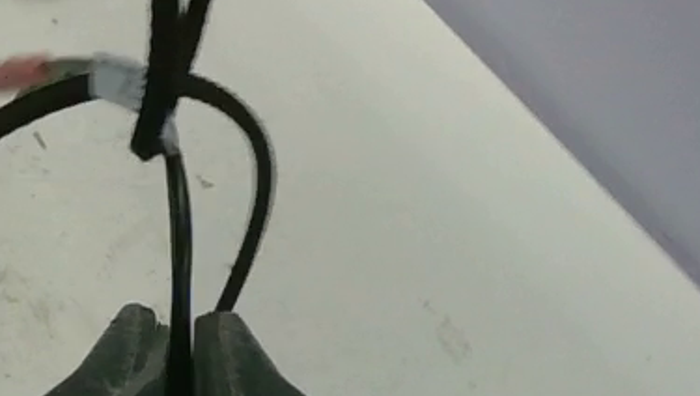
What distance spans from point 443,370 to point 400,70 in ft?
0.784

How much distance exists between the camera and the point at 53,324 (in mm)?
352

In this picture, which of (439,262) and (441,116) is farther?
(441,116)

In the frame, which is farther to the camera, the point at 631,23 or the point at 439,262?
the point at 631,23

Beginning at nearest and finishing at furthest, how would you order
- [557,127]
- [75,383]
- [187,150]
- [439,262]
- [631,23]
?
1. [75,383]
2. [187,150]
3. [439,262]
4. [631,23]
5. [557,127]

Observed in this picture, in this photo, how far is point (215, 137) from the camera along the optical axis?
0.471m

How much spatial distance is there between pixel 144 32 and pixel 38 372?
0.803 ft

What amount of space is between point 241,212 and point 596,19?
0.970 ft

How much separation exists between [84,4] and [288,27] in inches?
5.68

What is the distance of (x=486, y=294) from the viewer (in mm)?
489

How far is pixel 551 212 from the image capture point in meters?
0.565

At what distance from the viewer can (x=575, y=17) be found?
601 millimetres

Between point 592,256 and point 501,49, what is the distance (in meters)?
0.180

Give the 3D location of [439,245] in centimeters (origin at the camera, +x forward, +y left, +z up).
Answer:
(49.8, -5.0, -2.8)

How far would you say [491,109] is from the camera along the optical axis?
609 millimetres

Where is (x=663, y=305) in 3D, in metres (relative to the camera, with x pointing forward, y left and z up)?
(0.554, -0.194, -0.068)

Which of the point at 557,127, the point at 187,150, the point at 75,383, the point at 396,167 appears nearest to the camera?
the point at 75,383

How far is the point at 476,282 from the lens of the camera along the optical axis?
1.613ft

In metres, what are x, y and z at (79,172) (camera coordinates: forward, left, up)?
(0.411, 0.142, 0.014)

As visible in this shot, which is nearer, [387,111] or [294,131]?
[294,131]

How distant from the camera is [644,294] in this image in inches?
21.75

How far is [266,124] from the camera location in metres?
0.497

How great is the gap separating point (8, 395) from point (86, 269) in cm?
7.6
